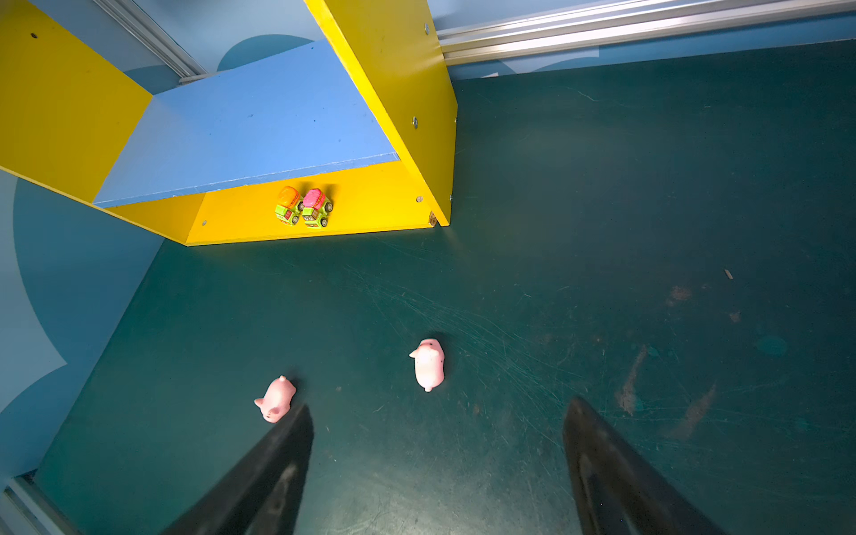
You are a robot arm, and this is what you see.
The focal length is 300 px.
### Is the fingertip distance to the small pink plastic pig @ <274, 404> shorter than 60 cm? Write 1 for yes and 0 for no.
1

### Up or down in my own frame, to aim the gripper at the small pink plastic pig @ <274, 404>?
down

